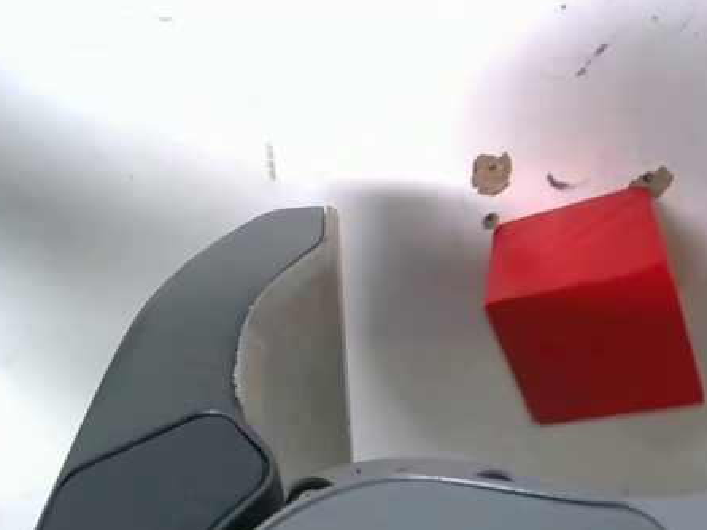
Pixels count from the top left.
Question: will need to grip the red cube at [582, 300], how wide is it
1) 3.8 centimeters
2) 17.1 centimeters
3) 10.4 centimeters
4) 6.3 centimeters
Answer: 1)

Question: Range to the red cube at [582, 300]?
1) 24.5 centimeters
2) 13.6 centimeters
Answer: 2)

